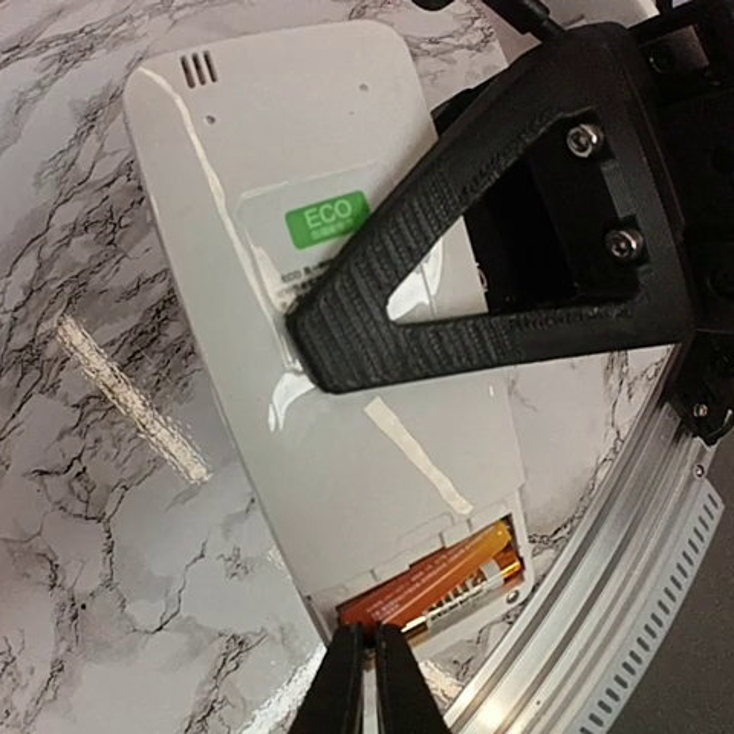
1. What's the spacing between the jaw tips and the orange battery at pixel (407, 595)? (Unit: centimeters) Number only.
1.4
